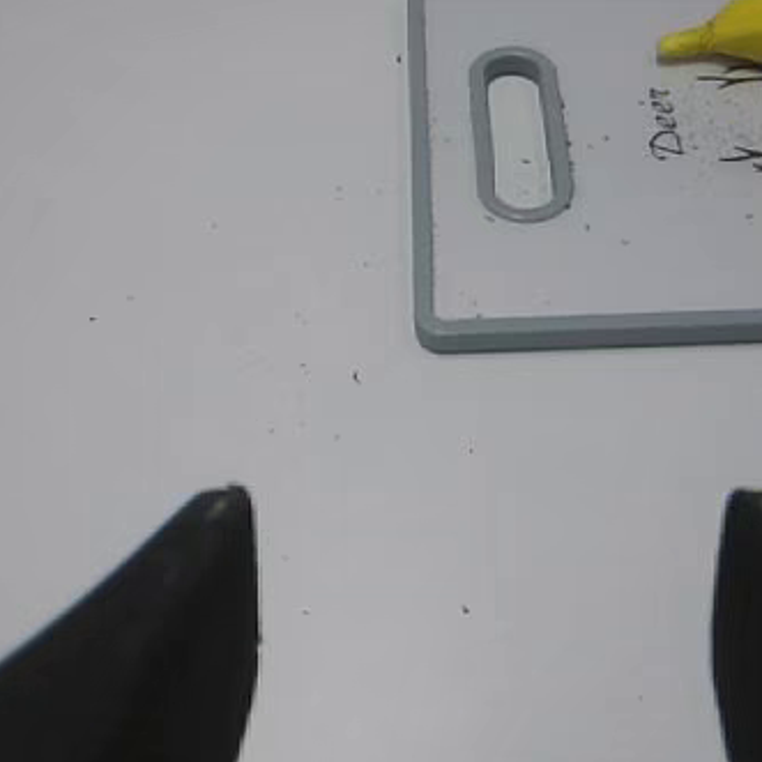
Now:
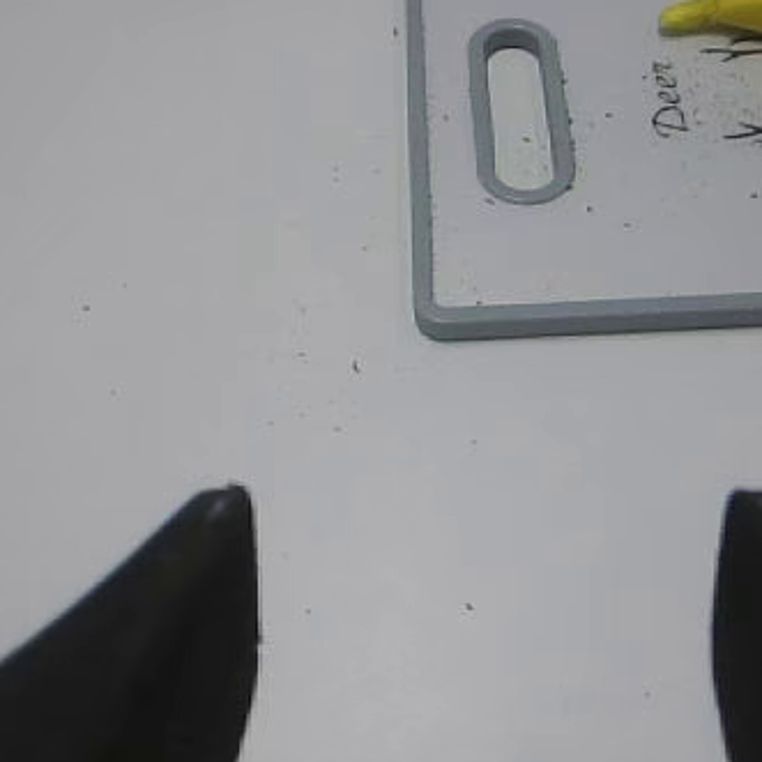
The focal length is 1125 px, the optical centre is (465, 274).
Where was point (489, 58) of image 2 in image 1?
[489, 84]
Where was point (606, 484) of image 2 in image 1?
[603, 493]
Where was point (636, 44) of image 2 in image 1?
[634, 72]
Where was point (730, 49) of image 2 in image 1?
[726, 77]
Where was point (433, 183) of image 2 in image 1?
[434, 201]
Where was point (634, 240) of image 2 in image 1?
[631, 257]
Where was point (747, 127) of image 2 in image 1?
[742, 151]
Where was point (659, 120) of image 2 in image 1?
[656, 144]
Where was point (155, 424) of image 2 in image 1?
[157, 432]
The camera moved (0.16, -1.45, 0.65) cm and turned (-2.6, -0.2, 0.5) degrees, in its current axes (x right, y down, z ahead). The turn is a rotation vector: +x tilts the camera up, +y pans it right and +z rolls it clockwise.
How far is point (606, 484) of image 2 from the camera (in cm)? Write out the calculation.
Same point in image 1: (603, 493)
Lens distortion: small
With the camera's turn undone = (603, 493) rotated by (2.6, 0.2, -0.5) degrees = (608, 439)
Shift in y = 439 - 484 = -45 px
Pixels from centre = 439 - 274 = 165 px
Depth = (focal length * move down - pixels from centre * move ahead) / shift = (1125 * (-1.45) - 165 * 0.65) / (-45) = (-1631.25 - 107.25) / (-45) = -1738.5 / (-45) = 38.6 cm
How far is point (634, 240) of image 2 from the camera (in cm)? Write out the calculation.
Same point in image 1: (631, 257)
Lens distortion: small
With the camera's turn undone = (631, 257) rotated by (2.6, 0.2, -0.5) degrees = (635, 204)
Shift in y = 204 - 240 = -36 px
Pixels from centre = 204 - 274 = -70 px
Depth = (focal length * move down - pixels from centre * move ahead) / shift = (1125 * (-1.45) - (-70) * 0.65) / (-36) = (-1631.25 - (-45.5)) / (-36) = -1585.75 / (-36) = 44.0 cm
